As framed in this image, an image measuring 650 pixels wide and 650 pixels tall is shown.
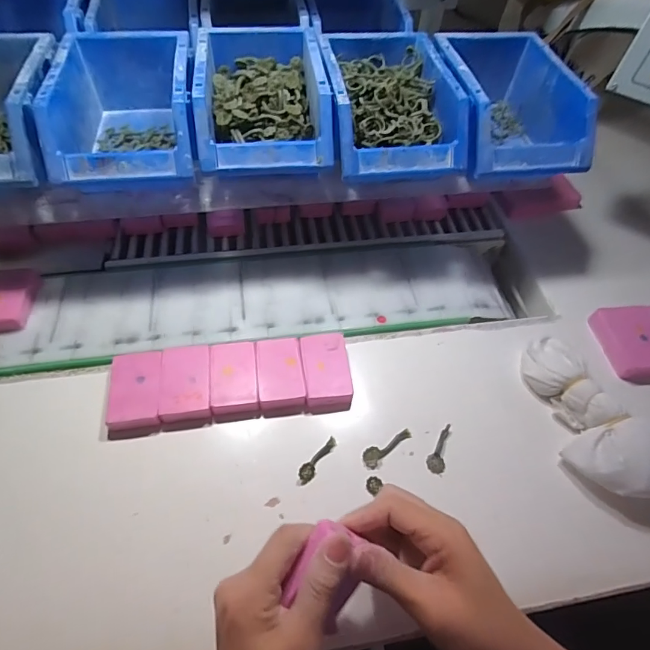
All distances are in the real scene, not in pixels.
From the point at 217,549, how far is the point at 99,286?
0.311 metres

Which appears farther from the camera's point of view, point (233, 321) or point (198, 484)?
point (233, 321)

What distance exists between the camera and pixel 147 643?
0.991 feet

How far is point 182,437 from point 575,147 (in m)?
0.472

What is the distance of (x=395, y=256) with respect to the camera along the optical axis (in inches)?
20.45

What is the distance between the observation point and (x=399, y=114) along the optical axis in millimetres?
428

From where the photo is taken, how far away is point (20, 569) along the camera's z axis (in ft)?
1.061

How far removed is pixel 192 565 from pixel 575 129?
0.532 meters

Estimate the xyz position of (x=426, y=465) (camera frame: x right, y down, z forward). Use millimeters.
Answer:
(90, 124, 381)

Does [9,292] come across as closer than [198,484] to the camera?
No

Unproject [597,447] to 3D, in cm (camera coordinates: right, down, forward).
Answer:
(23.1, 10.4, 36.5)

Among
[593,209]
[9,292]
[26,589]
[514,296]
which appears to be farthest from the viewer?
[593,209]

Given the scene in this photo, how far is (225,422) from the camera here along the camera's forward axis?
0.398 metres

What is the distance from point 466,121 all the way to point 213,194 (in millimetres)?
250

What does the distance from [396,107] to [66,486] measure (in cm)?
45.7

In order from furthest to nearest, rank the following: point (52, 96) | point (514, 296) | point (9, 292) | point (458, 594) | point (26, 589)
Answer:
1. point (514, 296)
2. point (9, 292)
3. point (52, 96)
4. point (26, 589)
5. point (458, 594)

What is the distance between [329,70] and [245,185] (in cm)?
13.5

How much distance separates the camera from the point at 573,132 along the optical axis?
438 millimetres

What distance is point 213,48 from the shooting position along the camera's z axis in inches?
18.14

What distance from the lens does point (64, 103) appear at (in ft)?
1.274

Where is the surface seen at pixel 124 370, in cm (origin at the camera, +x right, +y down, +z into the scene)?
(-18.7, 4.3, 40.4)

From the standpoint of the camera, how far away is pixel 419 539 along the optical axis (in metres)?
0.269
